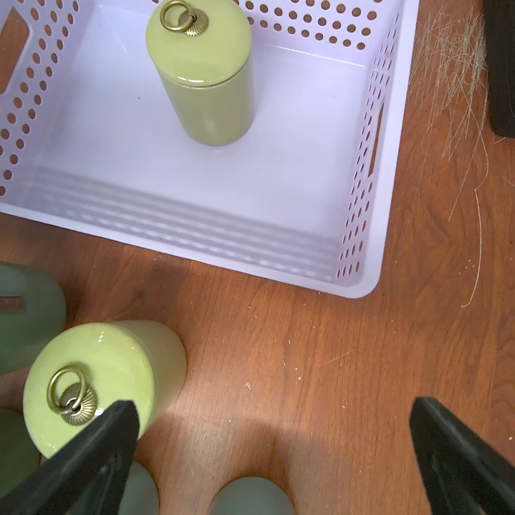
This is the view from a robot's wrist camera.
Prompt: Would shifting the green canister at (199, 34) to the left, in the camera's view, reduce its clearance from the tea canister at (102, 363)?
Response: Yes.

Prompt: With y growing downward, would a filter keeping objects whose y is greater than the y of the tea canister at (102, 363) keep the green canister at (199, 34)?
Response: No.

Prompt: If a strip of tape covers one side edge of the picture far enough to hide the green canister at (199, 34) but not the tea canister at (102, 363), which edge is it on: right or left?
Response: Right.

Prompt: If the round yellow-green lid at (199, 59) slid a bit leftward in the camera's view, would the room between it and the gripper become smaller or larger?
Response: Larger.

